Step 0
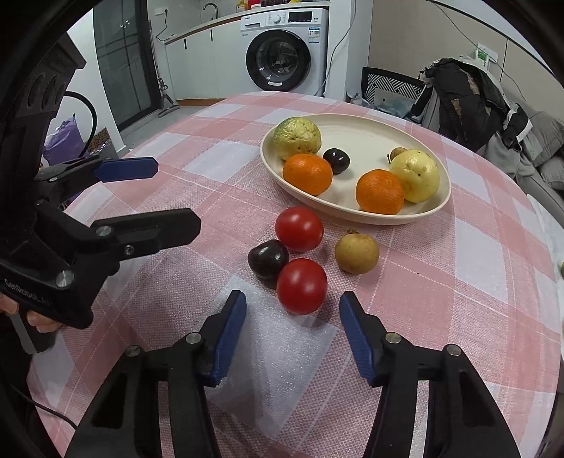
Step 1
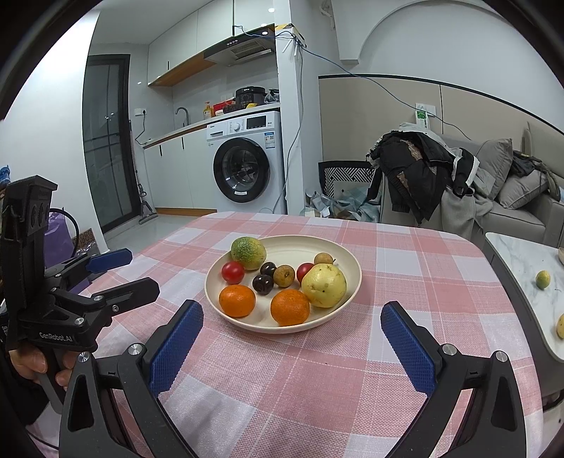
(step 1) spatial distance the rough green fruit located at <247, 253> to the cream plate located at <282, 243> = 7.5 centimeters
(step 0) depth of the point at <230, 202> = 17.9 centimeters
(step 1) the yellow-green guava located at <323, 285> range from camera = 20.2 centimeters
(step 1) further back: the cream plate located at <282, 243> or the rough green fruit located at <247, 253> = the cream plate
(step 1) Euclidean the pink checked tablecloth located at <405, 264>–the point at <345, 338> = 16.7 centimeters
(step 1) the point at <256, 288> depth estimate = 24.9 centimeters
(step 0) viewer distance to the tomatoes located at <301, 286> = 10.7 centimeters
